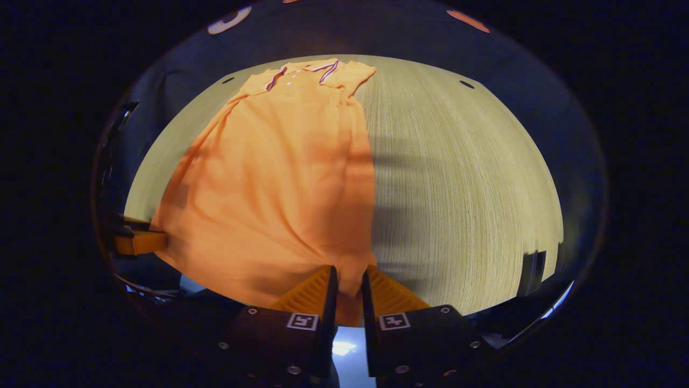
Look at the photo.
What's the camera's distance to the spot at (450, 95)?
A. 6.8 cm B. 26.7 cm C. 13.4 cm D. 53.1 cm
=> B. 26.7 cm
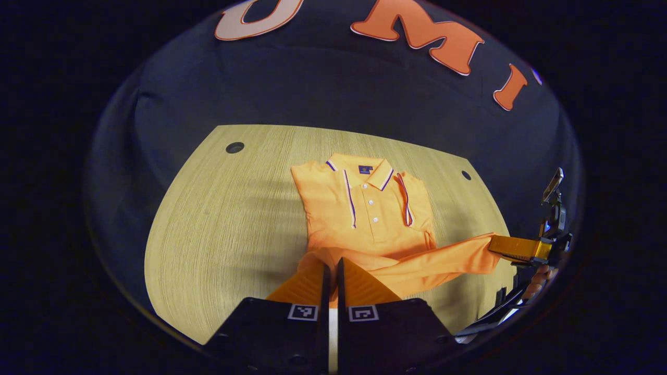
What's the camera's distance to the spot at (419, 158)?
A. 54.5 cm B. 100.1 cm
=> A. 54.5 cm
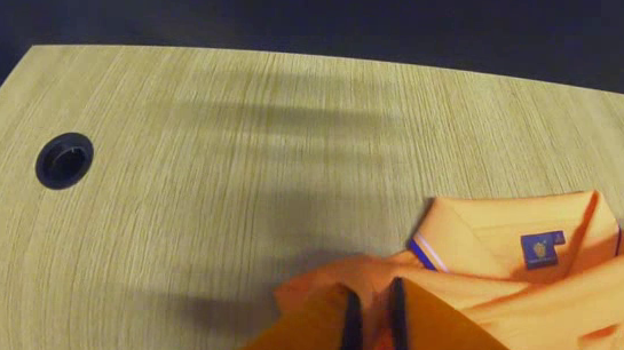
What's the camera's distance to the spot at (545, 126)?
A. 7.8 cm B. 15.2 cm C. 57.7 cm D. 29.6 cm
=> D. 29.6 cm
